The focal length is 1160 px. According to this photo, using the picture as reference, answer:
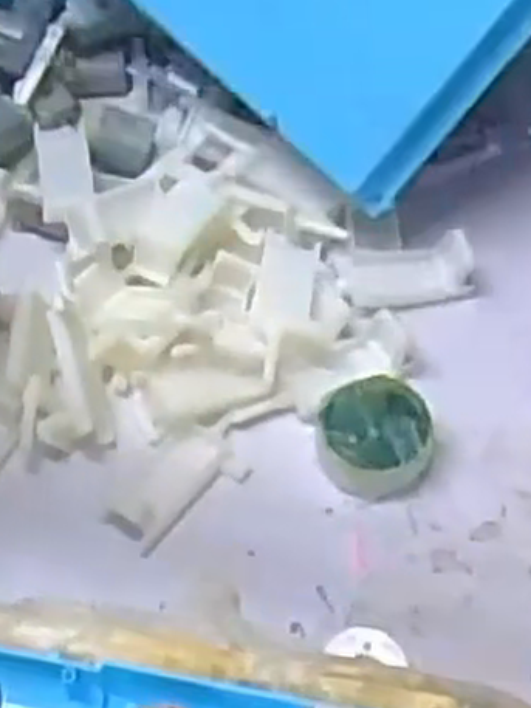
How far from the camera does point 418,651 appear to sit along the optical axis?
0.32 m

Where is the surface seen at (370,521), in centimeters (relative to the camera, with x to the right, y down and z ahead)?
(3.0, 4.8, 34.3)

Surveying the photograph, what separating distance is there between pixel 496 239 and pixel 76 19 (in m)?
0.17

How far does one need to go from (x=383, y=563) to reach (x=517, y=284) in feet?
0.37

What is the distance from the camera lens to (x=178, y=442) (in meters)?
0.35

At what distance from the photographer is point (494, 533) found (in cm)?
34.3

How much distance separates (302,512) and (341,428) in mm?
27

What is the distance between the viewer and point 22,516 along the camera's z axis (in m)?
0.34

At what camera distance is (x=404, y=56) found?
343 mm

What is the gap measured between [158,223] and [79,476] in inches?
3.45

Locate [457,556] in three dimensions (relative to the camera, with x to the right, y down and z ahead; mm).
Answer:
(53, 56, 338)

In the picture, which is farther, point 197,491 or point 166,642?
point 197,491

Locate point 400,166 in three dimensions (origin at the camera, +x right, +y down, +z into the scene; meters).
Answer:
(0.041, -0.058, 0.364)

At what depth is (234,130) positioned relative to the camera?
400 millimetres

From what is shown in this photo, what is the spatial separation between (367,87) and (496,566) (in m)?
0.14

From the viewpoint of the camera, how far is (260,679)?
0.896 ft

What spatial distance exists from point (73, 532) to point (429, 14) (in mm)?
181

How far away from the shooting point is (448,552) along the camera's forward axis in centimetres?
33.9

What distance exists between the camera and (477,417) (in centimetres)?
36.3
